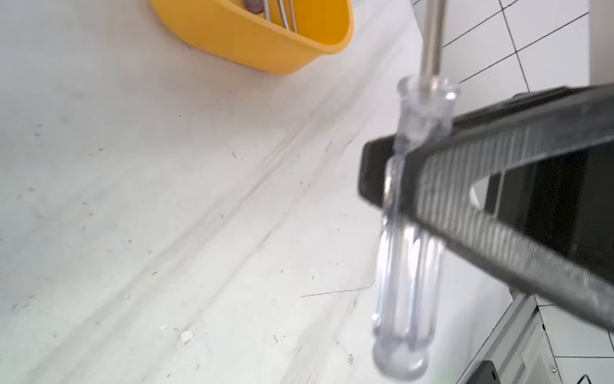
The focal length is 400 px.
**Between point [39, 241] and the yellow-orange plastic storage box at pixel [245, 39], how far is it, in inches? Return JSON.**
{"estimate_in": 7.0}

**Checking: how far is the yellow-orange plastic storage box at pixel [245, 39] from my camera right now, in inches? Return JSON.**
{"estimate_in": 11.6}

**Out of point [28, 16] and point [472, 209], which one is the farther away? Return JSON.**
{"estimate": "point [28, 16]"}

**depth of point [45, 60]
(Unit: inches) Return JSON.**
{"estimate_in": 9.5}

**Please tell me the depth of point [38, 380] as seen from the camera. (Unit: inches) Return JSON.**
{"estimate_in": 7.8}

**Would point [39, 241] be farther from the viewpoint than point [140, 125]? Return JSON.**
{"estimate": false}

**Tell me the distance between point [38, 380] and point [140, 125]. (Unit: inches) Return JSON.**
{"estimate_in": 5.8}

